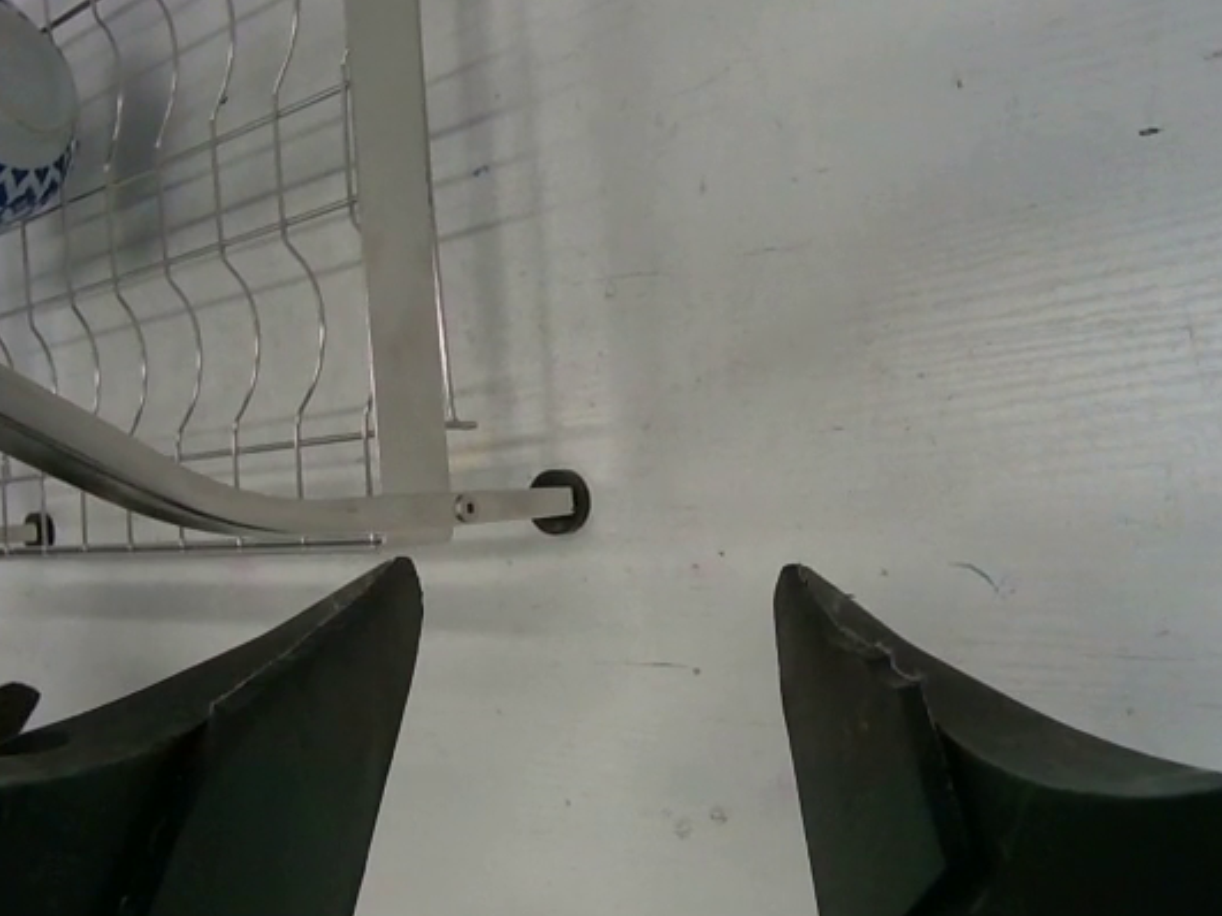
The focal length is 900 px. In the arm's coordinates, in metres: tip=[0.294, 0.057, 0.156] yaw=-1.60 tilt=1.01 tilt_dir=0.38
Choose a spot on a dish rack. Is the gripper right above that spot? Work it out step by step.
Dish rack: at (222, 327)
Where the gripper would land: (867, 543)
Gap right in the picture ≈ -0.314 m
Gap up in the picture ≈ 0.092 m
Picture right, in the arm's axes = (cos(yaw), sin(yaw)) = (cos(-1.60), sin(-1.60)) = (-0.029, -1.000)
Picture up, in the arm's axes = (-sin(yaw), cos(yaw)) = (1.000, -0.029)
Move = gap right × picture right + gap up × picture up = -0.314 × (-0.029, -1.000) + 0.092 × (1.000, -0.029) = (0.101, 0.311) m
New position = tip + move = (0.294, 0.057) + (0.101, 0.311) = (0.395, 0.368) m
Distance to move = √(0.101² + 0.311²) = 0.327 m
Lined up (within 0.02 m)? 0.327 ≥ 0.02, so no
